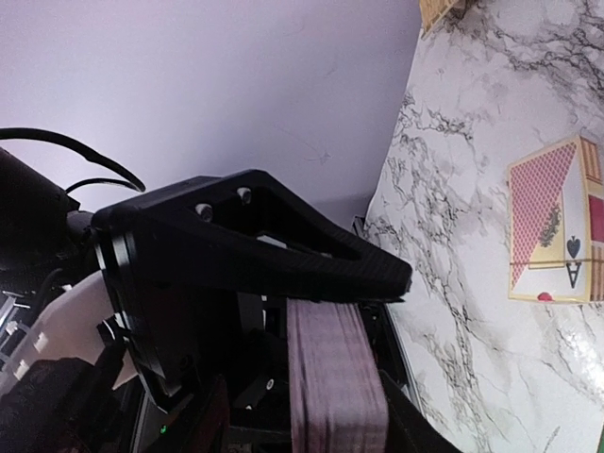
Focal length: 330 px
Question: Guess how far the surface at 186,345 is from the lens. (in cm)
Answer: Estimated at 11.4 cm.

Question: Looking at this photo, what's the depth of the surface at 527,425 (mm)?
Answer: Close to 145 mm.

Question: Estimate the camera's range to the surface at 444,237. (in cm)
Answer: The depth is 29.1 cm.

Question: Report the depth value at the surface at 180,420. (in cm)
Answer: It's roughly 6.5 cm from the lens.

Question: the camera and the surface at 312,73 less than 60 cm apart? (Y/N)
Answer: Y

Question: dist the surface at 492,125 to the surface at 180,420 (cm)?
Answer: Roughly 28.5 cm.

